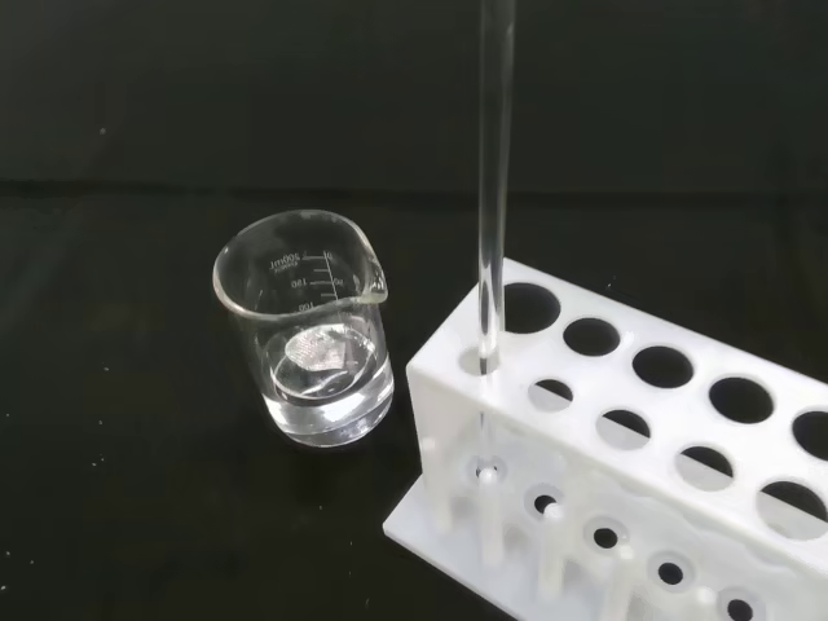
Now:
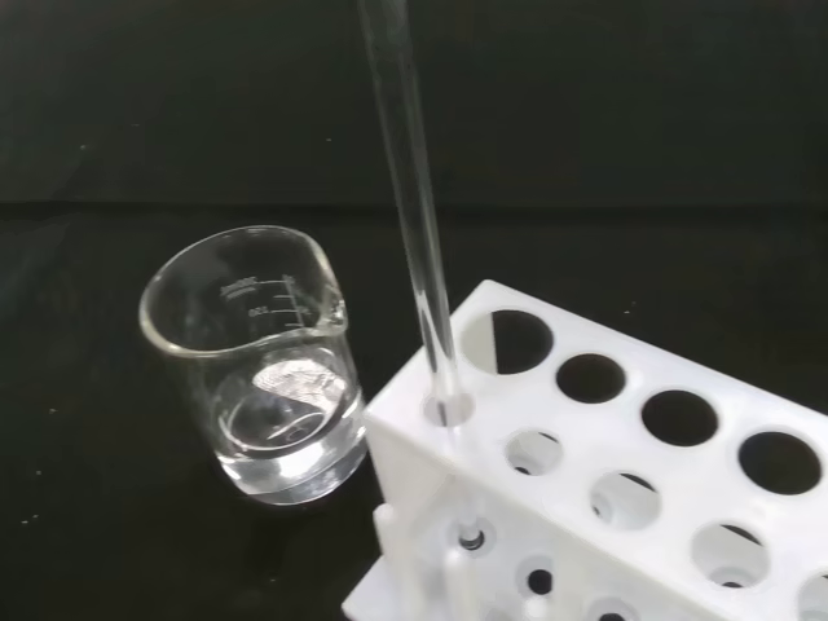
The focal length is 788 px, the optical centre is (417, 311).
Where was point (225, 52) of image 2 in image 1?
[231, 38]
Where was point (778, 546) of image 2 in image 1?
[741, 460]
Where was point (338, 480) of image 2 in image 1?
[368, 427]
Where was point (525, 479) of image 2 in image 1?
[545, 414]
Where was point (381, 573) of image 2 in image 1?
[412, 499]
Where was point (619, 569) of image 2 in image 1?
[619, 480]
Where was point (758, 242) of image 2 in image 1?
[721, 224]
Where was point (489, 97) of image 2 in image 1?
[482, 88]
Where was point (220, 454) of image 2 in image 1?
[271, 401]
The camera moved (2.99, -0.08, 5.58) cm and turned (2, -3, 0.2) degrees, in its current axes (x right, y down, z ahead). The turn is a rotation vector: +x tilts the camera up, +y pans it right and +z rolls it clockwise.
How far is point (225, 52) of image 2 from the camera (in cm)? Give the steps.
Same point in image 1: (231, 38)
Lens distortion: small
With the camera's turn undone = (231, 38) rotated by (-2, 3, -0.2) degrees = (275, 72)
Parallax in x = 275 - 225 = 50 px
Pixels from centre = 275 - 417 = -142 px
Depth = (focal length * move right - pixels from centre * move ahead) / parallax = (788 * 2.99 - (-142) * 5.58) / 50 = (2356.12 - (-792.36)) / 50 = 3148.48 / 50 = 63.0 cm
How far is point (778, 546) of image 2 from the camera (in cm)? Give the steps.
Same point in image 1: (741, 460)
Lens distortion: small
With the camera's turn undone = (741, 460) rotated by (-2, 3, -0.2) degrees = (794, 491)
Parallax in y = 491 - 546 = -55 px
Pixels from centre = 491 - 311 = 180 px
Depth = (focal length * move down - pixels from centre * move ahead) / parallax = (788 * (-0.08) - 180 * 5.58) / (-55) = (-63.04 - 1004.4) / (-55) = -1067.44 / (-55) = 19.4 cm
